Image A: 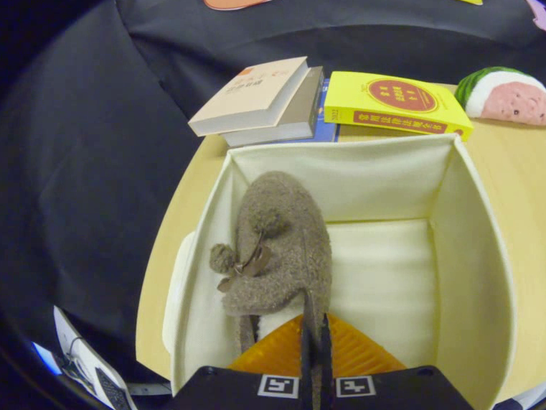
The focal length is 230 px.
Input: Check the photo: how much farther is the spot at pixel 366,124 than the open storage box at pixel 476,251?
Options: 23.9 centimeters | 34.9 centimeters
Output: 23.9 centimeters
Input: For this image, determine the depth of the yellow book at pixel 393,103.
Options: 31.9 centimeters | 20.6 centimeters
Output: 31.9 centimeters
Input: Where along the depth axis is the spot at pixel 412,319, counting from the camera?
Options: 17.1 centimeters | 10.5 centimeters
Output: 17.1 centimeters
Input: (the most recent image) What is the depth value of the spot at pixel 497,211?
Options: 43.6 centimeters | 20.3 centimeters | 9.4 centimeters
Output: 20.3 centimeters
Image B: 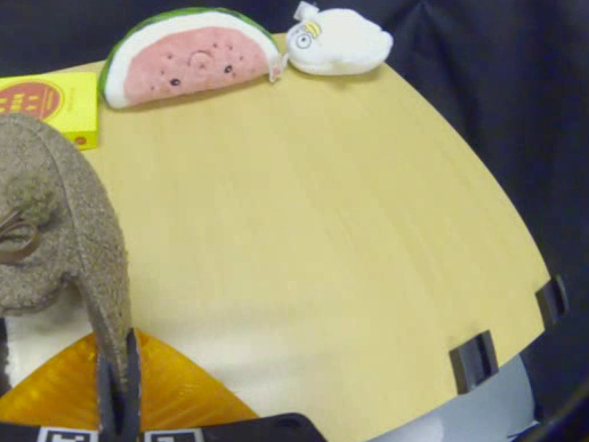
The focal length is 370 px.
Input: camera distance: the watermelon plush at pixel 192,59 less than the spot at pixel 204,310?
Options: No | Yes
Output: No
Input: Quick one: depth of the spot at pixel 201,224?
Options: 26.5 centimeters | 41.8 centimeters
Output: 41.8 centimeters
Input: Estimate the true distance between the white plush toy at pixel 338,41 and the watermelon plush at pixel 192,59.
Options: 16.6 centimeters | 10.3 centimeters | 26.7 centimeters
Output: 26.7 centimeters
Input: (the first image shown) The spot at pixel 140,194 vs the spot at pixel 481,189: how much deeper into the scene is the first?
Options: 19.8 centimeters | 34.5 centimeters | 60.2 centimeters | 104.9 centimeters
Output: 60.2 centimeters
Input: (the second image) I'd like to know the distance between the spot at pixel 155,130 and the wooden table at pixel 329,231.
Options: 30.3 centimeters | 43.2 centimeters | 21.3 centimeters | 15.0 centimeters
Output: 30.3 centimeters
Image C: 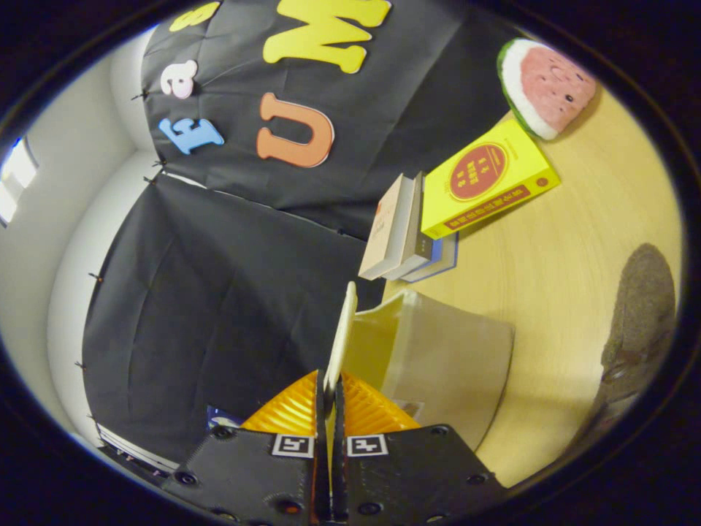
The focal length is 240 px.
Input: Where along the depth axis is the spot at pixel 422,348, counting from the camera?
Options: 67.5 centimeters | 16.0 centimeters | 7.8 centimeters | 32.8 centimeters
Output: 16.0 centimeters
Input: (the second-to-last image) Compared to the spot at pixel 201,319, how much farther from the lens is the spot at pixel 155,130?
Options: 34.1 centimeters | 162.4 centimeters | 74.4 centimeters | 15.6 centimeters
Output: 15.6 centimeters
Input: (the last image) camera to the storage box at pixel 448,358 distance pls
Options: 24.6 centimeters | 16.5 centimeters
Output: 16.5 centimeters
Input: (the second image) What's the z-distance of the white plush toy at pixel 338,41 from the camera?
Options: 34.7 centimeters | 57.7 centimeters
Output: 57.7 centimeters
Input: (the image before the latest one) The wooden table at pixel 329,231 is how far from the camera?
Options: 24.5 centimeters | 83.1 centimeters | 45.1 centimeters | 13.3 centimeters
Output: 45.1 centimeters
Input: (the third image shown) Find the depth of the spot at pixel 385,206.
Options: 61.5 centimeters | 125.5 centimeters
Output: 61.5 centimeters
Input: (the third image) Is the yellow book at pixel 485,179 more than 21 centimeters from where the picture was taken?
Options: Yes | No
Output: Yes
